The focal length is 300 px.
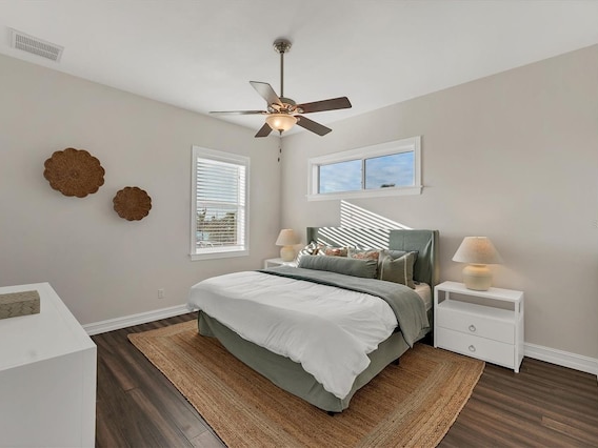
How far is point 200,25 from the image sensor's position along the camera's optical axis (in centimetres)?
238

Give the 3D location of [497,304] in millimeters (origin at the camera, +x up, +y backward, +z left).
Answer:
(-837, -3177, -2061)

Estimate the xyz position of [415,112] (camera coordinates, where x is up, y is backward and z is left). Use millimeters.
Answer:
(1388, -3756, -1436)

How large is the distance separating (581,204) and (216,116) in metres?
4.34

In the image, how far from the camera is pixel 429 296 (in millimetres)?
3303

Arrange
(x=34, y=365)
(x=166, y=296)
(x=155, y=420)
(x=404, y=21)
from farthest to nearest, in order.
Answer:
(x=166, y=296) > (x=404, y=21) > (x=155, y=420) > (x=34, y=365)

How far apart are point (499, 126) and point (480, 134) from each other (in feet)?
0.58

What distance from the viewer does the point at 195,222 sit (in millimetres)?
4262

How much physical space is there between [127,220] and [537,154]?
4.44 meters

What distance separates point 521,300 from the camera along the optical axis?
286 cm

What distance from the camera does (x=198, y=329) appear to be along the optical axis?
337cm

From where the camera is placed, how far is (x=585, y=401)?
7.32 feet

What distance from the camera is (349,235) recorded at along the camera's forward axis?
432 centimetres

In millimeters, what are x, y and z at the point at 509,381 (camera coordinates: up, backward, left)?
(-1289, -2505, -1718)

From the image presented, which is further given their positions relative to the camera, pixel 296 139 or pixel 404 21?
pixel 296 139

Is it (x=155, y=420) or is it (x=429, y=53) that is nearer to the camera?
(x=155, y=420)

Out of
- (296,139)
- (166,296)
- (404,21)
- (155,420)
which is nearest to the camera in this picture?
(155,420)

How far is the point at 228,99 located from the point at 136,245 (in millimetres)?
2171

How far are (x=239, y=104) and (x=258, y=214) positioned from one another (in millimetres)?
1811

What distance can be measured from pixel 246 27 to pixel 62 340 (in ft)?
8.01

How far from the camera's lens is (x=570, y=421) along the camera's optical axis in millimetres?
2008

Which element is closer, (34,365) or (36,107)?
(34,365)

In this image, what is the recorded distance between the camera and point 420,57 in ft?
9.36
